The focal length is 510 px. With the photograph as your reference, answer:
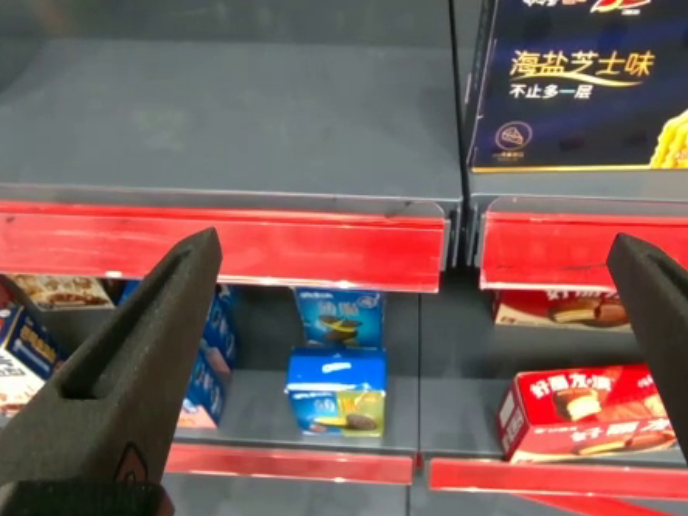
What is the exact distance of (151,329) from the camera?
9.1 cm

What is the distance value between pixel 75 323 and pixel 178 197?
0.50 m

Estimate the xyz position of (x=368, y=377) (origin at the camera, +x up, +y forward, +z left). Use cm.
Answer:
(-11.8, 50.1, -2.5)

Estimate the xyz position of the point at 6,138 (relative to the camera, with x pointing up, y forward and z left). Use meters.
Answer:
(0.068, 0.303, 0.191)

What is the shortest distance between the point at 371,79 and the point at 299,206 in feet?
0.37

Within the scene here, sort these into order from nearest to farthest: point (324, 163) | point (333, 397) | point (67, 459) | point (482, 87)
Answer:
point (67, 459)
point (482, 87)
point (324, 163)
point (333, 397)

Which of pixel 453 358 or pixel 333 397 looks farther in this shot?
pixel 453 358

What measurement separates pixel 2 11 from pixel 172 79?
0.557 ft

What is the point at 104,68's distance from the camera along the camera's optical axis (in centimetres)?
34.2

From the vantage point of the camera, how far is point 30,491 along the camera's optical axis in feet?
0.21

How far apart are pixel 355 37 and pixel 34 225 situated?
0.23 metres

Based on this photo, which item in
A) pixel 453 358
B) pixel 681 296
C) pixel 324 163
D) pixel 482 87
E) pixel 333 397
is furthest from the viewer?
pixel 453 358

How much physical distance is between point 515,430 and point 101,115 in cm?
47.7

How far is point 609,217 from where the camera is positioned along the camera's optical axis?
0.829 feet

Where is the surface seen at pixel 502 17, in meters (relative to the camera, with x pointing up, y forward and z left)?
(0.095, 0.196, -0.063)

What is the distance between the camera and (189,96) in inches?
12.62

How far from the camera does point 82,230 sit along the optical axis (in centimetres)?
27.2

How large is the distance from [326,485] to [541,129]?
55.4cm

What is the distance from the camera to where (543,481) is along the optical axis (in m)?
0.56

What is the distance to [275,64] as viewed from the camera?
0.34 meters

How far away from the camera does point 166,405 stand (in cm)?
9.5

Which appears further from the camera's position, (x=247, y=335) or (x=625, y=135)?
(x=247, y=335)

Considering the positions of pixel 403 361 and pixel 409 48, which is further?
pixel 403 361
